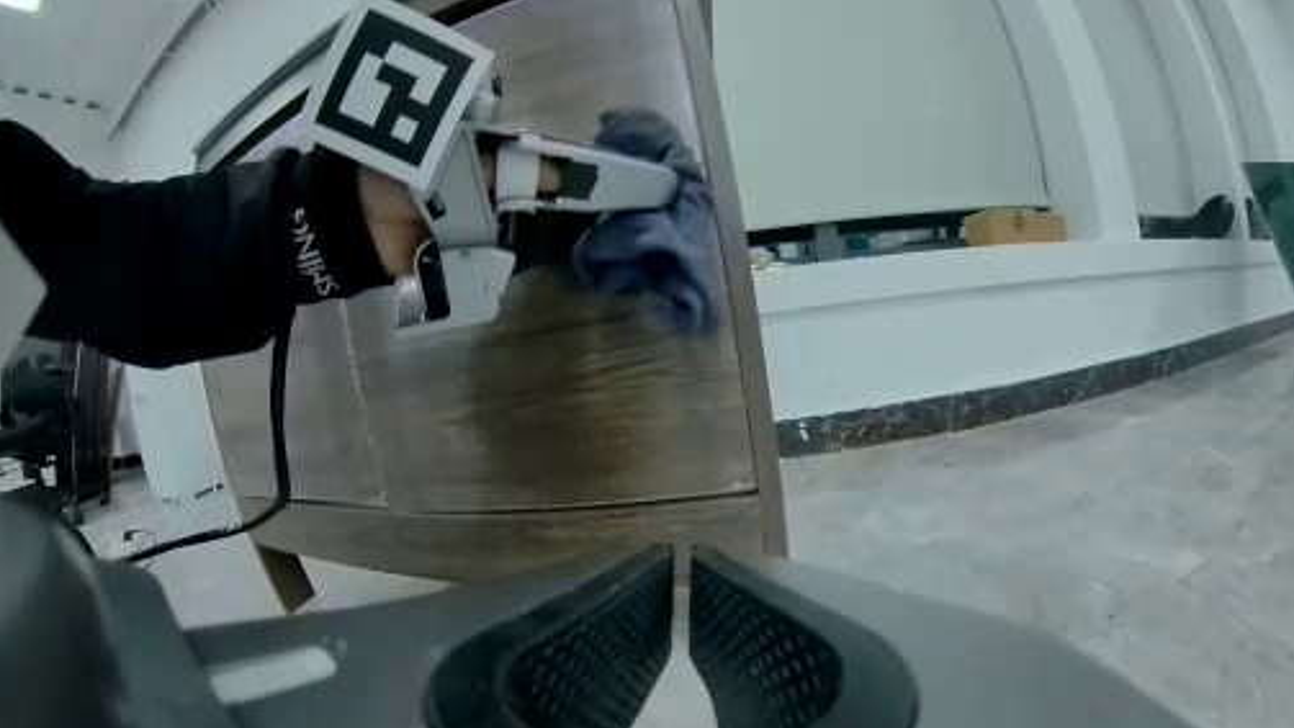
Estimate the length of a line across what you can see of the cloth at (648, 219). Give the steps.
Physical span ≈ 7.5 cm
Edge pixels: (595, 219), (716, 219)
Span in pixels = 716 − 595 = 121 px
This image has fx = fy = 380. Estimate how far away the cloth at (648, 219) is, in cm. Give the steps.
Depth = focal length × physical span ÷ span in pixels = 380 × 7.5 ÷ 121 = 23.6 cm
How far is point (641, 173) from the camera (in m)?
0.206
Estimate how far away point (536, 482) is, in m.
0.301
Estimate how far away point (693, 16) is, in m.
0.245
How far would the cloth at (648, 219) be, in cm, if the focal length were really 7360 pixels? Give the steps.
Depth = focal length × physical span ÷ span in pixels = 7360 × 7.5 ÷ 121 = 456.2 cm
